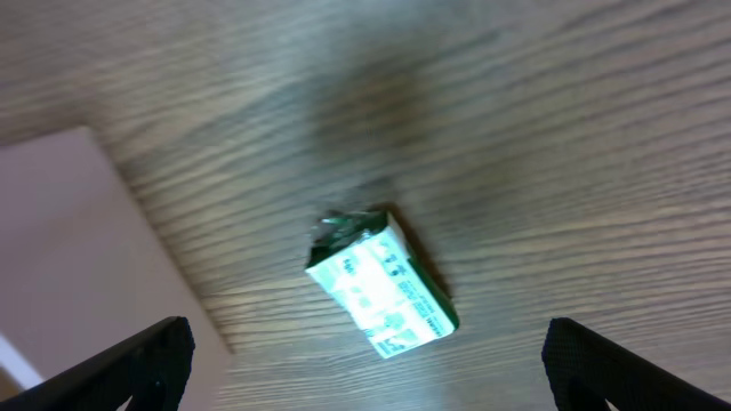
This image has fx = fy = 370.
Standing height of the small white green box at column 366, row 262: 3.0 cm
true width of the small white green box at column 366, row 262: 5.2 cm
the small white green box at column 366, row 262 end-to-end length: 9.6 cm
